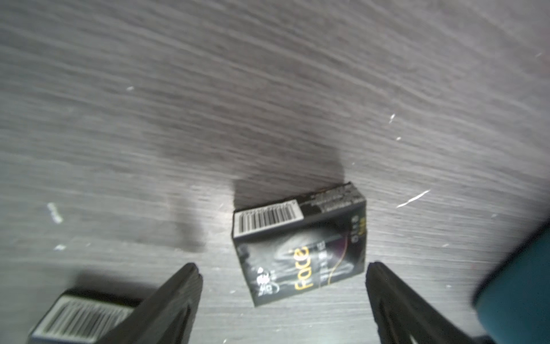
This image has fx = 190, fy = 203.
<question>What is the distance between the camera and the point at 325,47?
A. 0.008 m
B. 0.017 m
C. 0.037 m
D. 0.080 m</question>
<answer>D</answer>
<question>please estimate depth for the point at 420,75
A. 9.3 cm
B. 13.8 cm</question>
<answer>A</answer>
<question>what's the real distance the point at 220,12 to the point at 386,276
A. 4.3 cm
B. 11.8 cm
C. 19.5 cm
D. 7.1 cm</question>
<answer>B</answer>
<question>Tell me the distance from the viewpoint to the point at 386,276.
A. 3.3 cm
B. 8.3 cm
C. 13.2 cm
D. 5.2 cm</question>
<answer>B</answer>
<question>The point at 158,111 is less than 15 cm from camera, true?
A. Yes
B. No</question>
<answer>A</answer>
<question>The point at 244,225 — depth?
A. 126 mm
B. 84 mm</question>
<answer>B</answer>
